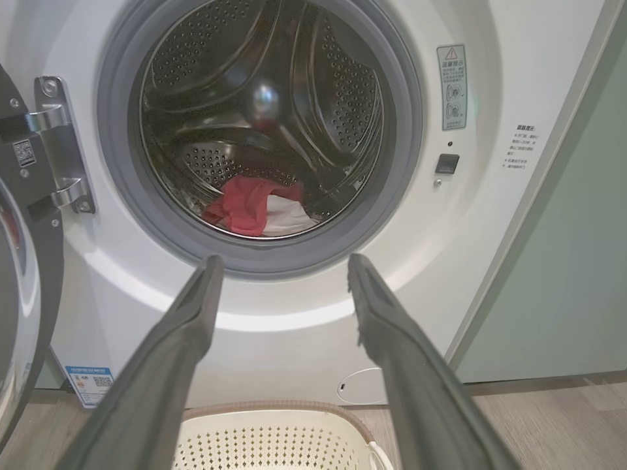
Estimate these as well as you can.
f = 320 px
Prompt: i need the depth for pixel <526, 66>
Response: Roughly 11.7 inches

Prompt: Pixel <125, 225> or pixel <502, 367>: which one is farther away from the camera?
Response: Pixel <502, 367>

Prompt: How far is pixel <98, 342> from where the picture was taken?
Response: Roughly 17.2 inches

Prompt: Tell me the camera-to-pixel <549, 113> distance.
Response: Roughly 12.8 inches

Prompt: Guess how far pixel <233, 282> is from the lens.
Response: Roughly 16.8 inches

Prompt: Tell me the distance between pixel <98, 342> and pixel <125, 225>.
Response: Roughly 8.0 inches

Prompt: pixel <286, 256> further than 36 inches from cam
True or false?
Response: False

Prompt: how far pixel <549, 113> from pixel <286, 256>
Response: Roughly 12.9 inches

